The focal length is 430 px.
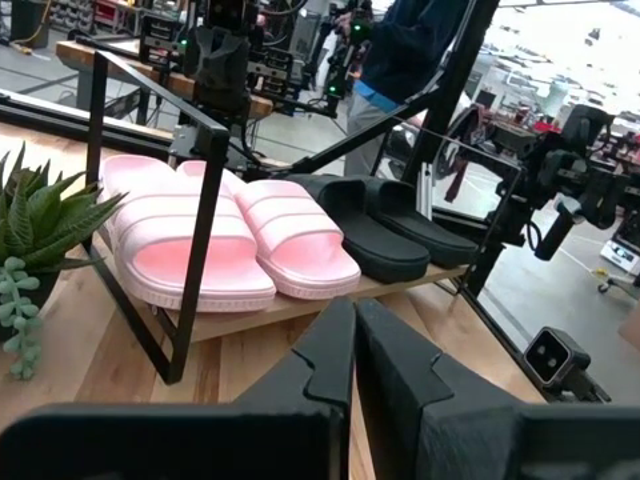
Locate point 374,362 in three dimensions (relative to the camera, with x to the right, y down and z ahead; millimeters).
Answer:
(10, 24, 83)

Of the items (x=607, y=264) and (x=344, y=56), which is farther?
(x=607, y=264)

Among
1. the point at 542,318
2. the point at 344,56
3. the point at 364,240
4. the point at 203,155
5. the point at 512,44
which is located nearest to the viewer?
the point at 364,240

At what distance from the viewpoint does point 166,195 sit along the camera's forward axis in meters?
0.34

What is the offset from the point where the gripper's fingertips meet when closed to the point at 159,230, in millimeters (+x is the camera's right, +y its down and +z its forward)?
(-124, -27, 197)

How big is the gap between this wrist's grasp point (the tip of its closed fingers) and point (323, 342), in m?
0.03

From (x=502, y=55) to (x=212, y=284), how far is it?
473.4cm

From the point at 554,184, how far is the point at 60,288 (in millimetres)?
807

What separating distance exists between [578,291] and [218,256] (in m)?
4.03

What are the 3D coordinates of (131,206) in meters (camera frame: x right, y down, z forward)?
(-0.141, -0.025, 0.322)

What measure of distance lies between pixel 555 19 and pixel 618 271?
2517 millimetres

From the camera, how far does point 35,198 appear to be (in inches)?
10.55

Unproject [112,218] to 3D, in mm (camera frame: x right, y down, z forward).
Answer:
(-159, -17, 331)

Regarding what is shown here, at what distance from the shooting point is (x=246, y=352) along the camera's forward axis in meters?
0.36

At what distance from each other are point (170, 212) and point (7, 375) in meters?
0.15

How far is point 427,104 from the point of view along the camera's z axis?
743 millimetres

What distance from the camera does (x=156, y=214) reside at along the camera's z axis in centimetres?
31.7

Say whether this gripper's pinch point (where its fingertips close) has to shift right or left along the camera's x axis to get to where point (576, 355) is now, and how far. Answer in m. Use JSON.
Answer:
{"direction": "right", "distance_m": 0.246}

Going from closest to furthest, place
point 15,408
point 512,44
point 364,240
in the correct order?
1. point 15,408
2. point 364,240
3. point 512,44

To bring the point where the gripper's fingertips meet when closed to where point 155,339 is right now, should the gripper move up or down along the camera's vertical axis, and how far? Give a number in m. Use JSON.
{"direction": "down", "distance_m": 0.059}

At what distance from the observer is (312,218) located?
400 mm

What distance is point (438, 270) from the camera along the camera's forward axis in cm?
52.4

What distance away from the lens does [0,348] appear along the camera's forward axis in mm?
289

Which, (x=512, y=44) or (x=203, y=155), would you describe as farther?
(x=512, y=44)

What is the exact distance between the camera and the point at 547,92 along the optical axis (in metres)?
4.20

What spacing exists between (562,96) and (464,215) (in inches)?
159.48

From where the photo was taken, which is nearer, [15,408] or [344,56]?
[15,408]
